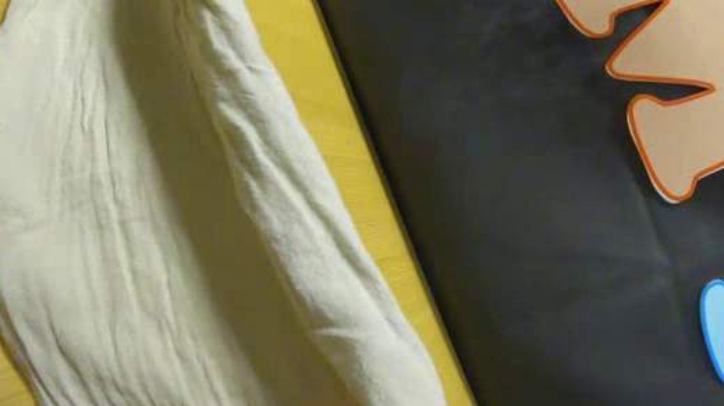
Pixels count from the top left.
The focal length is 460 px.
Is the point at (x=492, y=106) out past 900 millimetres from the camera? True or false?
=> False.
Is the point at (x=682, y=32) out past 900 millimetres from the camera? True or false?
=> False.
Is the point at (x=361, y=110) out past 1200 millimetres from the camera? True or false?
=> False.
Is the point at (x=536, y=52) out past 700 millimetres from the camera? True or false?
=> False.
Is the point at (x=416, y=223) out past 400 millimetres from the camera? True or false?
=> True.
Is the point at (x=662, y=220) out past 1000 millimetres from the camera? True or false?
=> False.
